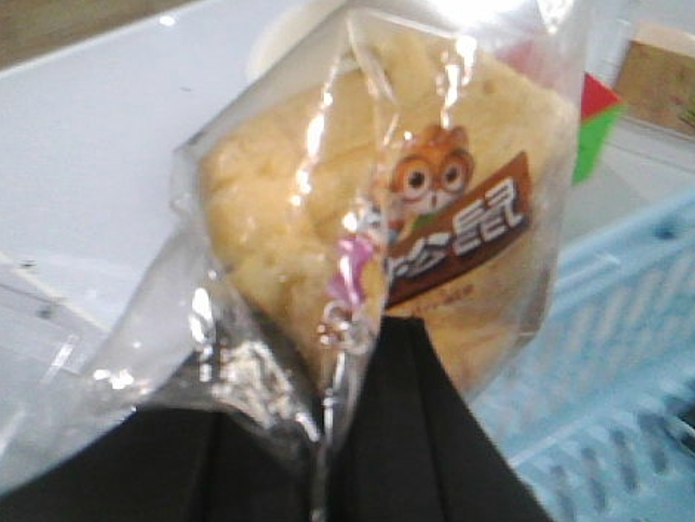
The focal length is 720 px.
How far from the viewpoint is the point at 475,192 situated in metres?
0.123

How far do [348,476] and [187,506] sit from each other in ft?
0.059

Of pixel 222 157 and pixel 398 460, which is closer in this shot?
pixel 398 460

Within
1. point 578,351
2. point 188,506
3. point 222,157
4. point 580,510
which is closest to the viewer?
point 188,506

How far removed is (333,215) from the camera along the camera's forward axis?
104mm

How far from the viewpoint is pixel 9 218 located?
57.8 centimetres

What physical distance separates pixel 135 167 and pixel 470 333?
50.7cm

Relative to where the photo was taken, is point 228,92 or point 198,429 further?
point 228,92

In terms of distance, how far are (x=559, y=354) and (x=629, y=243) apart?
7.1 centimetres

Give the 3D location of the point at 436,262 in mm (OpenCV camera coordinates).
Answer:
(15, 0, 126)

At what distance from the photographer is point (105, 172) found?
1.958 ft

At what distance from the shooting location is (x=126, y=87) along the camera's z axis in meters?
0.646

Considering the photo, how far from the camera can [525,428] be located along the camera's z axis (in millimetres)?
440

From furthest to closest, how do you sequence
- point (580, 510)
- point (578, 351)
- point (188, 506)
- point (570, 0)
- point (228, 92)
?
point (228, 92) > point (580, 510) > point (578, 351) > point (570, 0) > point (188, 506)

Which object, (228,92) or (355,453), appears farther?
(228,92)

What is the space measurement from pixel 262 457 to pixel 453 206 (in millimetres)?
56

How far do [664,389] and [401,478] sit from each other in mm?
442

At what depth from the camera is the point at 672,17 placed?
0.533 meters

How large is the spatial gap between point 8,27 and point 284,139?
7.014 feet

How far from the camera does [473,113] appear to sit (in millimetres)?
120

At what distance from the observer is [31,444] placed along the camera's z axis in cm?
48.2

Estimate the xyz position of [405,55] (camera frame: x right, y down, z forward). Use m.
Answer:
(0.010, -0.034, 0.118)

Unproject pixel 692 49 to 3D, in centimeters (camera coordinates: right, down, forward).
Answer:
(24.4, -15.0, 51.6)
